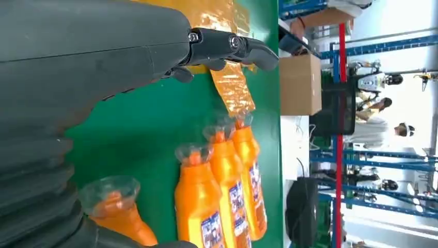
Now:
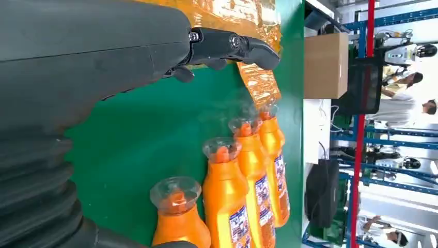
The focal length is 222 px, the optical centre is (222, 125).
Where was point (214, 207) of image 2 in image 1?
[186, 212]
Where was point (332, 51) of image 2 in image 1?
[305, 71]
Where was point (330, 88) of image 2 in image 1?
[305, 104]
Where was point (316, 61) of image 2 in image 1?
[291, 80]
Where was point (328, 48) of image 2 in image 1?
[301, 68]
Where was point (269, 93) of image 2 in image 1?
[244, 103]
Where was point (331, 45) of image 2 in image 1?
[304, 65]
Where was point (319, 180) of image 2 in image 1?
[299, 197]
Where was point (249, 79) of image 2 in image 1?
[224, 89]
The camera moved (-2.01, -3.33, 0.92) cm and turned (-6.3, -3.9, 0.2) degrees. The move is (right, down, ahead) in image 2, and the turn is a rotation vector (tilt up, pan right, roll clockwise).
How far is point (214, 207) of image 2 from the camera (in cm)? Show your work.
Same point in image 1: (186, 212)
Lens distortion: small
Corrected for the turn = (186, 212) rotated by (6.3, 3.9, -0.2) degrees = (203, 184)
Disparity in y = 184 − 207 = -23 px
Pixels from centre = 184 − 125 = 59 px
Depth = (focal length × move down − pixels from centre × move ahead) / disparity = (222 × (-3.33) − 59 × 0.92) / (-23) = (-739.26 − 54.28) / (-23) = -793.54 / (-23) = 34.5 cm
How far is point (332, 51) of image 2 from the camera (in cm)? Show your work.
Same point in image 1: (305, 71)
Lens distortion: small
Corrected for the turn = (305, 71) rotated by (6.3, 3.9, -0.2) degrees = (326, 42)
Disparity in y = 42 − 51 = -9 px, too small to triangulate
Depth by eye ≈ 74.4 cm
